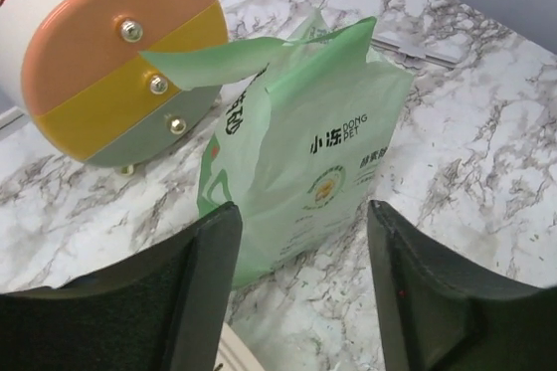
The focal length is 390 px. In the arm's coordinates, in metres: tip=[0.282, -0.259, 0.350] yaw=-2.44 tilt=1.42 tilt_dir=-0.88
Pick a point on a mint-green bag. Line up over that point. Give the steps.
Mint-green bag: at (294, 151)
Spot straight below the gripper: (299, 332)
Error right in the picture: about -0.006 m
Error up in the picture: about 0.083 m
Picture right, in the arm's axes = (cos(yaw), sin(yaw)) = (cos(-2.44), sin(-2.44)) = (-0.764, -0.645)
Picture up, in the arm's axes = (-sin(yaw), cos(yaw)) = (0.645, -0.764)
Move = error right * picture right + error up * picture up = -0.006 * (-0.764, -0.645) + 0.083 * (0.645, -0.764) = (0.058, -0.060) m
Goal = tip + move = (0.282, -0.259) + (0.058, -0.060) = (0.340, -0.319) m
Length of the move = sqrt(0.058^2 + (-0.060)^2) = 0.083 m
Lined up to begin with (within 0.02 m)? 0.083 >= 0.02, so no
